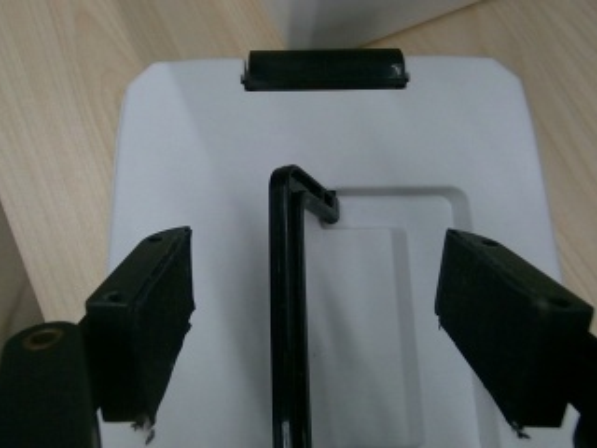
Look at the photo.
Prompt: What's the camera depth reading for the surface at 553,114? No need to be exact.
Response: 8 in

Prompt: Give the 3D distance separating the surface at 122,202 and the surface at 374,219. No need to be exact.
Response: 4 in

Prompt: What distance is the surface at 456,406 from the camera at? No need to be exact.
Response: 6 in

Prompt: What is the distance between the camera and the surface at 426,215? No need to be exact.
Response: 7 in

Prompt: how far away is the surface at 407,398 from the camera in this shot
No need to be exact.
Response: 6 in

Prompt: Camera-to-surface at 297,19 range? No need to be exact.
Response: 7 in

